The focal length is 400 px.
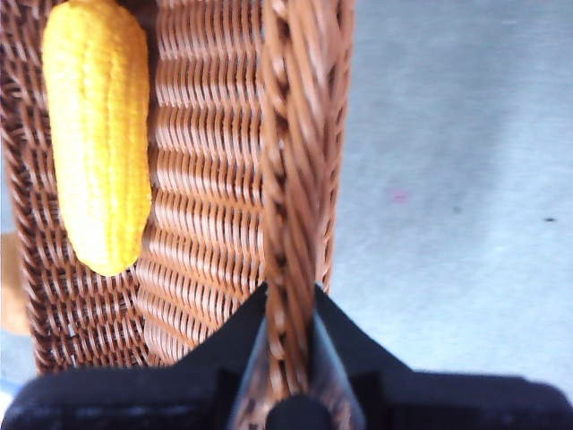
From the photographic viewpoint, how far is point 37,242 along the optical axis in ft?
0.751

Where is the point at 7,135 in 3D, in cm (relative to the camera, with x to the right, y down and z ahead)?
(-15.4, -4.2, 21.8)

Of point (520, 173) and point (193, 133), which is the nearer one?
point (193, 133)

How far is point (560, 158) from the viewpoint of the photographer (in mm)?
237

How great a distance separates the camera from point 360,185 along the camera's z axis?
0.277 m

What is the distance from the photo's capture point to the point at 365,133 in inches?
10.53

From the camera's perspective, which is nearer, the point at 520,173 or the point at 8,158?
the point at 8,158

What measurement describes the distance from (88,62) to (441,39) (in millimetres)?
194

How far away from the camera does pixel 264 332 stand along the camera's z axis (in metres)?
0.095

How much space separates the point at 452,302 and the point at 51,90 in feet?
0.867

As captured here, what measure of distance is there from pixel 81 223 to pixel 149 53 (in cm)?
9.2

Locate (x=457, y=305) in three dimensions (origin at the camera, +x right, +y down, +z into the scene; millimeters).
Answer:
(111, 62, 275)

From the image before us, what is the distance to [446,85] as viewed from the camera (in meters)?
0.247

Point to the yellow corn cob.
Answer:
[97,130]

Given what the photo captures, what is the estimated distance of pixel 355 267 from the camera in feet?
0.955

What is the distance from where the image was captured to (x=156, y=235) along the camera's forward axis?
222 mm

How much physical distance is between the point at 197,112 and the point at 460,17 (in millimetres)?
165

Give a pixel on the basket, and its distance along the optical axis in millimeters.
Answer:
(207,198), 192 millimeters

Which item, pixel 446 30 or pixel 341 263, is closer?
pixel 446 30
